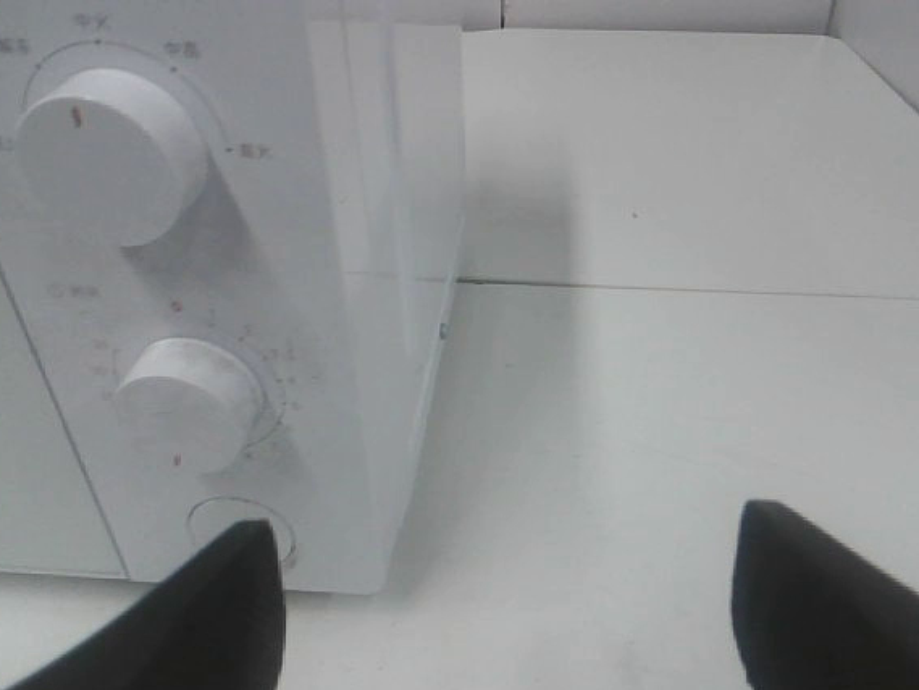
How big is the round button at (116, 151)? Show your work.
Actual span ≈ 3.8 cm
Edge pixels: (55, 213), (172, 96)
Apparent span = √((172 - 55)² + (213 - 96)²) = 165 px
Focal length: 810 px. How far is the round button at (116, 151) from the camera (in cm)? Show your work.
Depth = focal length · actual span / apparent span = 810 · 3.8 / 165 = 18.7 cm
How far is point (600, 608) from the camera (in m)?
0.30
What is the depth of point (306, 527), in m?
0.26
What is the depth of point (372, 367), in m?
0.25
